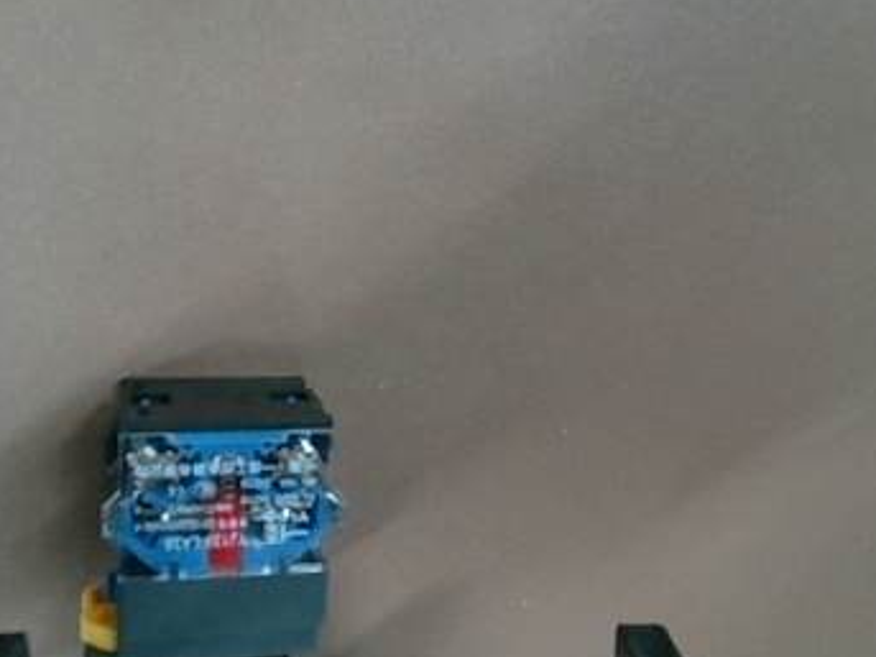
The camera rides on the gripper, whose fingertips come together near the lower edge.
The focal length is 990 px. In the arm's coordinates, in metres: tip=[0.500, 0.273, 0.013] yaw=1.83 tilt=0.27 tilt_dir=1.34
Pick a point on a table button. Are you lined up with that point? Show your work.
Table button: pixel (218, 548)
Spot straight below the gripper: (308, 584)
Error right in the picture ≈ -0.017 m
Error up in the picture ≈ 0.022 m
Picture right, in the arm's axes = (cos(yaw), sin(yaw)) = (cos(1.83), sin(1.83)) = (-0.256, 0.967)
Picture up, in the arm's axes = (-sin(yaw), cos(yaw)) = (-0.967, -0.256)
Move = error right × picture right + error up × picture up = -0.017 × (-0.256, 0.967) + 0.022 × (-0.967, -0.256) = (-0.017, -0.022) m
New position = tip + move = (0.500, 0.273) + (-0.017, -0.022) = (0.483, 0.251) m
Length of the move = √((-0.017)² + (-0.022)²) = 0.028 m
Lined up (within 0.02 m)? 0.028 ≥ 0.02, so no
